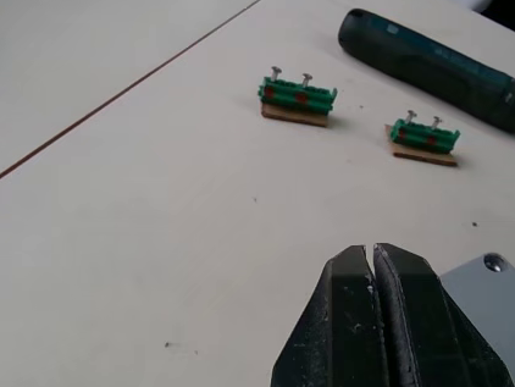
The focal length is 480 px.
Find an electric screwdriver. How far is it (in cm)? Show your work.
Location: (393, 49)
Edges: (461, 108), (482, 65)
Size in pixels = sqrt((482 - 461)^2 + (108 - 65)^2) = 48 px
Actual size: about 3.5 cm
Distance from the camera = focal length * actual size / size in pixels = 480 * 3.5 / 48 = 35.0 cm
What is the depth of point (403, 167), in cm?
30.6
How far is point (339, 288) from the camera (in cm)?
7.5
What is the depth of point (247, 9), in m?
0.373
